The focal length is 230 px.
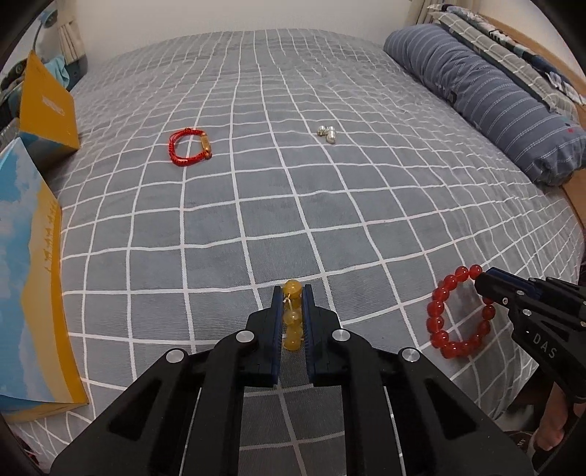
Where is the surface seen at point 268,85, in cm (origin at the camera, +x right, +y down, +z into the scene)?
(-4.7, -31.0, 37.2)

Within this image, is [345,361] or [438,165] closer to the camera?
[345,361]

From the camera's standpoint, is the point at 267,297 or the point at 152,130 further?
the point at 152,130

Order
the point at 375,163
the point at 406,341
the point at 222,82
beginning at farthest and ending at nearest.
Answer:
the point at 222,82, the point at 375,163, the point at 406,341

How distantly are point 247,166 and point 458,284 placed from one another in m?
0.230

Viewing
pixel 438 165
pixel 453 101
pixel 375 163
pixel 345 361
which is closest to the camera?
pixel 345 361

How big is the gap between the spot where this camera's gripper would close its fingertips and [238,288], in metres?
0.040

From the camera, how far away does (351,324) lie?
140mm

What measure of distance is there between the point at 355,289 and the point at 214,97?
37.7cm

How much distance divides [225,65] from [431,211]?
0.616m

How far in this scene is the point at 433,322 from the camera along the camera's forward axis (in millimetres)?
140

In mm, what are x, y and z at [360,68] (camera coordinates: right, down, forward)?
(229, -568, 558)

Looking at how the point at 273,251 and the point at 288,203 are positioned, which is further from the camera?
the point at 288,203

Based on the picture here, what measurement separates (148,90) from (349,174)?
53.3 cm

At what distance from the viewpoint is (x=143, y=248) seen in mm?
151

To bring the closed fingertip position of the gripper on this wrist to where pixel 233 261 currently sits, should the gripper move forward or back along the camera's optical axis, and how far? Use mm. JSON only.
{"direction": "forward", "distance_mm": 26}

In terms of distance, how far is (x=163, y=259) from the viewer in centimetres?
15.0

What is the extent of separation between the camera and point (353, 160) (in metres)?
0.228

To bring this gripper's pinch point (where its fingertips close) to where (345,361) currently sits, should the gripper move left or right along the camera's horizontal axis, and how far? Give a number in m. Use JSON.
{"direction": "right", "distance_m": 0.018}

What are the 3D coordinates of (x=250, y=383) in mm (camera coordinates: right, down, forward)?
(-13, 46, 61)

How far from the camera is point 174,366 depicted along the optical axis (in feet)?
0.180

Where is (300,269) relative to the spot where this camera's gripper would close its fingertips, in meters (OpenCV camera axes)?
(0.007, -0.014, 0.027)

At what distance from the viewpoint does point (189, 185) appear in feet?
0.620

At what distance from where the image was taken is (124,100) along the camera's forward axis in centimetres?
34.9

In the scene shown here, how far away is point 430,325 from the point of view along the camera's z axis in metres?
0.140

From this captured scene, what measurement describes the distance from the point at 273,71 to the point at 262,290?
1.747ft

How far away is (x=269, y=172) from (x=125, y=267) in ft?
0.498
